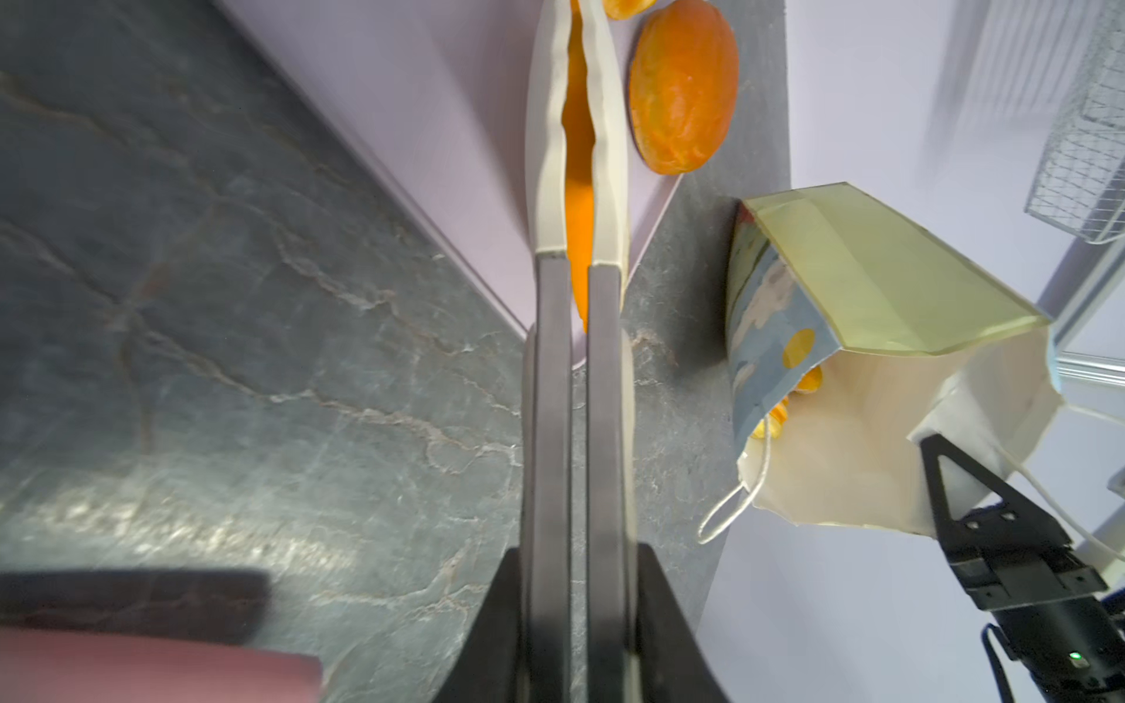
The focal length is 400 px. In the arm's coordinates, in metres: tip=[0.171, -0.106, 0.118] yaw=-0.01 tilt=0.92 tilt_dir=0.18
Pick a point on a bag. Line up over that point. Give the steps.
Bag: pixel (853, 296)
Where the gripper would land: (349, 430)
Gap right in the image ≈ 0.278 m
Gap up in the image ≈ 0.023 m
Image right, in the arm's axes = (cos(yaw), sin(yaw)) = (cos(-0.01), sin(-0.01)) = (1.000, -0.010)
Image up, in the arm's axes = (-sin(yaw), cos(yaw)) = (0.010, 1.000)
Move = gap right · image right + gap up · image up = 0.278 · (1.000, -0.010) + 0.023 · (0.010, 1.000) = (0.278, 0.020) m
Goal = tip + move = (0.171, -0.106) + (0.278, 0.020) = (0.449, -0.086) m
Distance to move = √(0.278² + 0.020²) = 0.279 m
Already lined up (within 0.02 m)? 0.279 ≥ 0.02, so no
